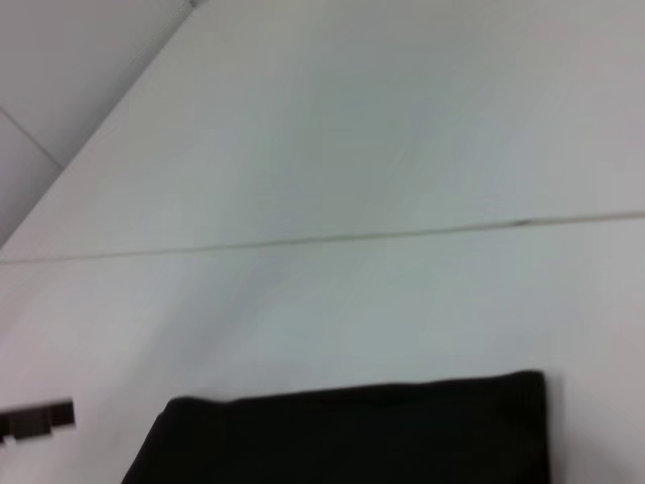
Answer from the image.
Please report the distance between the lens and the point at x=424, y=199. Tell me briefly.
Close to 45.2cm.
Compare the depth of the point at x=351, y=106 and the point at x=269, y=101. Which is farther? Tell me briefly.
It would be the point at x=269, y=101.
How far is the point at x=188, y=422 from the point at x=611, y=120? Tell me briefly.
34.6cm
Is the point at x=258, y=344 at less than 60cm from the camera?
yes
